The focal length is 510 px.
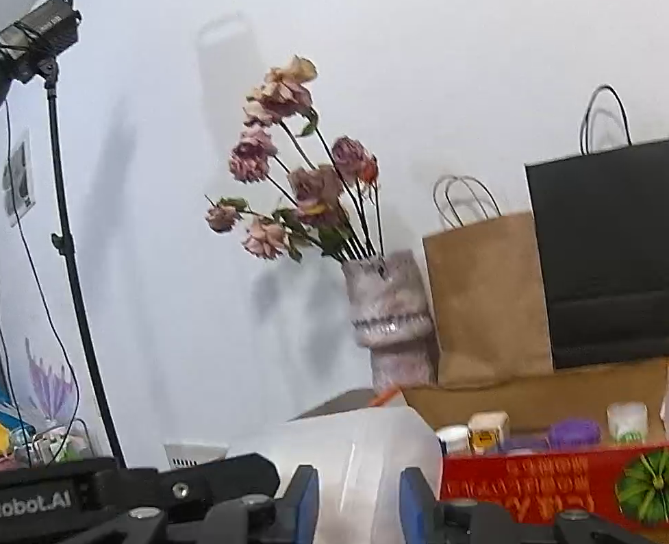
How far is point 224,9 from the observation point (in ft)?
3.716

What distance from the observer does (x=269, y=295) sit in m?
1.133

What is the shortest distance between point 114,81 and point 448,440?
4.767ft

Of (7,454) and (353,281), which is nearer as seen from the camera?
(353,281)

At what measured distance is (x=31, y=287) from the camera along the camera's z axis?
196.6cm

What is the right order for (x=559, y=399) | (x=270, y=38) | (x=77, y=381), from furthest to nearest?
(x=77, y=381) → (x=270, y=38) → (x=559, y=399)

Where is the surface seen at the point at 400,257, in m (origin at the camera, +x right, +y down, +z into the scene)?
(0.106, -0.025, 0.830)

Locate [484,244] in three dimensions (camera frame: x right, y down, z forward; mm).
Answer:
(233, -48, 778)

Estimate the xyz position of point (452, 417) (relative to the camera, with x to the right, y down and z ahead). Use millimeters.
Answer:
(140, 170, 575)

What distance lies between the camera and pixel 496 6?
2.521ft

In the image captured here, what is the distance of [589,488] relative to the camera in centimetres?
29.4

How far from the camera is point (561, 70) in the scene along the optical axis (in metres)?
0.722

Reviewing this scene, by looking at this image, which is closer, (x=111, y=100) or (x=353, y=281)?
(x=353, y=281)

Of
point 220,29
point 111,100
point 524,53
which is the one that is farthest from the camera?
point 111,100

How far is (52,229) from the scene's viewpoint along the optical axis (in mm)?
1761

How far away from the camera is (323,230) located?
33.66 inches

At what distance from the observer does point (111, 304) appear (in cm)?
154.7

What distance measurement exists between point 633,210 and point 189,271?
103.7cm

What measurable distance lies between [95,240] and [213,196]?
61.9 cm

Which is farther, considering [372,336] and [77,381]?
[77,381]

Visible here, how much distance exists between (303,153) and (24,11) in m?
2.049

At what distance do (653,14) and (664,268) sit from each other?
16.58 inches

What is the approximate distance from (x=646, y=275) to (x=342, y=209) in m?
0.464
